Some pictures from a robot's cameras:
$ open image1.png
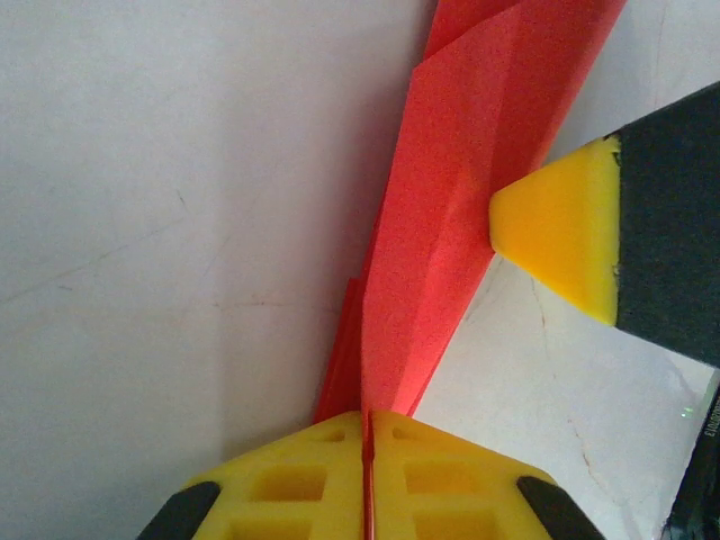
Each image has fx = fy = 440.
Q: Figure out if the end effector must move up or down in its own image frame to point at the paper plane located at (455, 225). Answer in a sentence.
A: The answer is up.
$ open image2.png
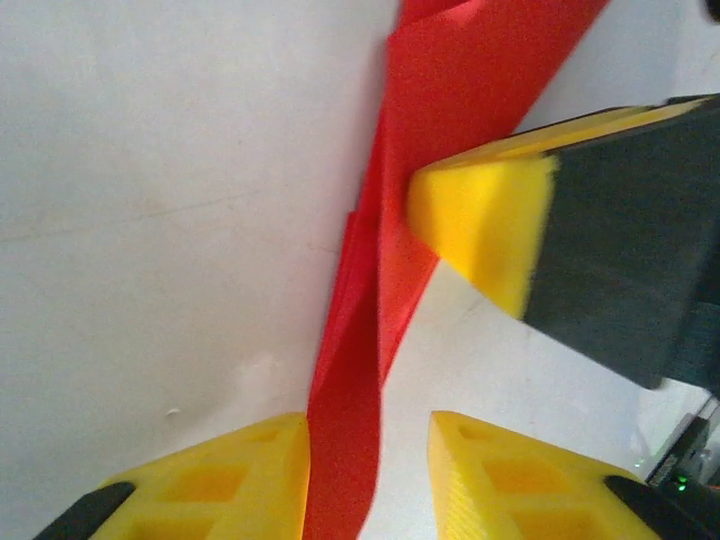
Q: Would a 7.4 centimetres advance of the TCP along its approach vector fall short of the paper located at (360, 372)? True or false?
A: false
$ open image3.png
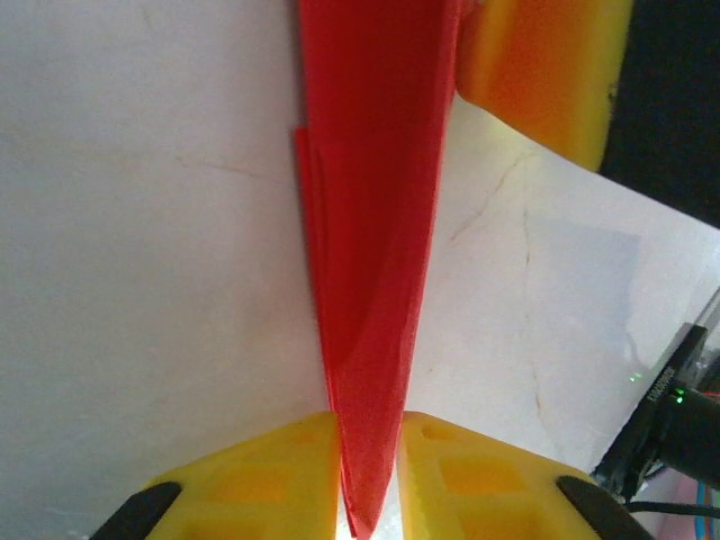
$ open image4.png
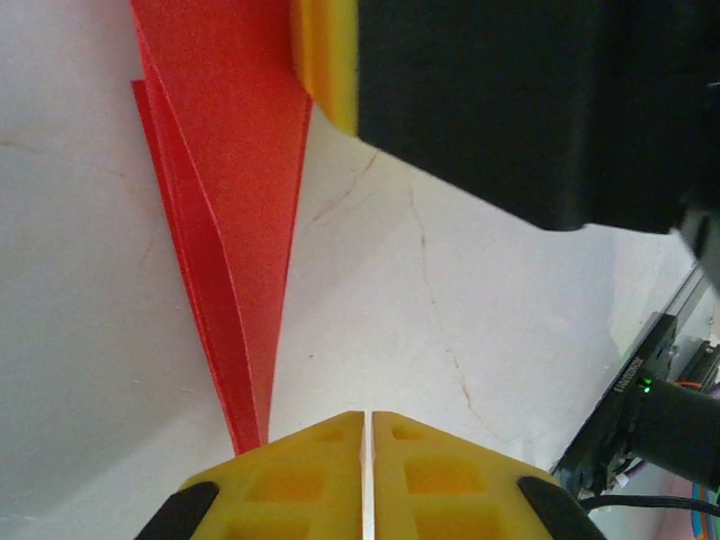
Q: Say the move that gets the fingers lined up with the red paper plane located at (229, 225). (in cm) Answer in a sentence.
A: I'd say 2.9 centimetres to the left and 4.0 centimetres up.
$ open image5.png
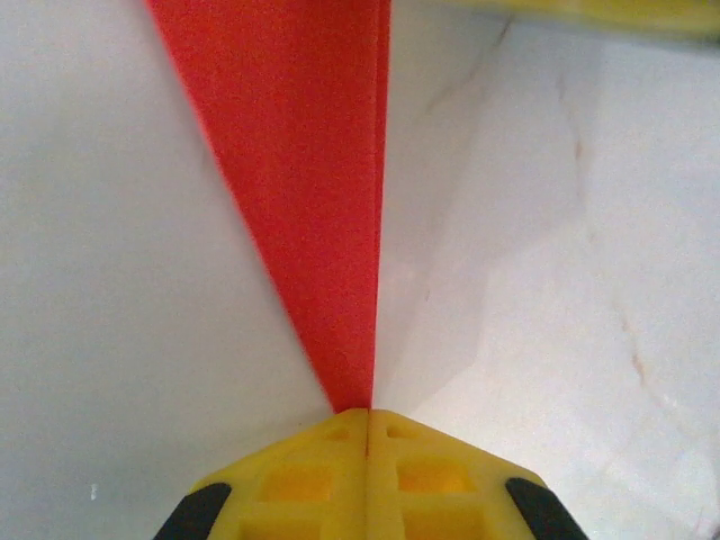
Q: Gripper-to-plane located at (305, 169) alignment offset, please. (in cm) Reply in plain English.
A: Needs 1.1 centimetres to the left and 5.5 centimetres up to point at the plane located at (305, 169).
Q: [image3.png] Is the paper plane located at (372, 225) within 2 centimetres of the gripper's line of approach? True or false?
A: false
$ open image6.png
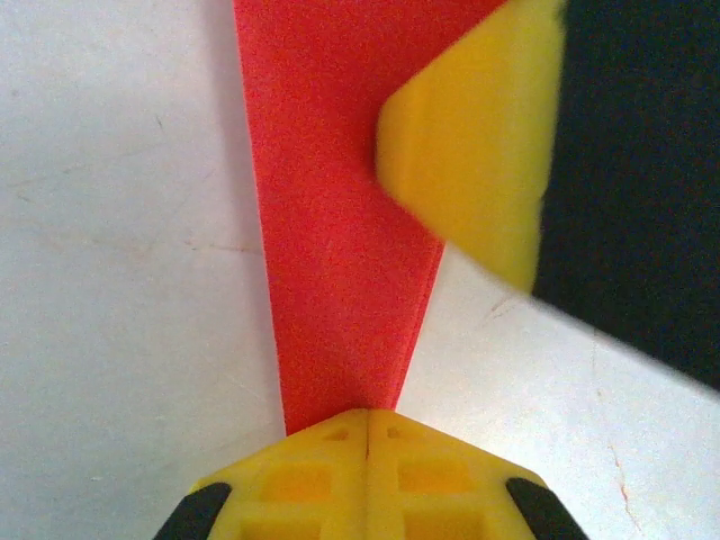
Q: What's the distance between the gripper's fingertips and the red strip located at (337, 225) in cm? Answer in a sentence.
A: The fingertips are 4.5 centimetres from the red strip located at (337, 225).
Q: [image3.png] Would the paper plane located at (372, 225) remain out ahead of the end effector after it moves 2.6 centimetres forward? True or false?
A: false
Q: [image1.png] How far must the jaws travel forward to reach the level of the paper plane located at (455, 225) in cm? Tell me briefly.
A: Approximately 3.4 centimetres.
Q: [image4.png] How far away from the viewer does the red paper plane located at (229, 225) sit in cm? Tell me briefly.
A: About 9.4 centimetres.
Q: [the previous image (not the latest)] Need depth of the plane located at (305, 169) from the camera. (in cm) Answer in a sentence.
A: Its depth is about 7.6 centimetres.
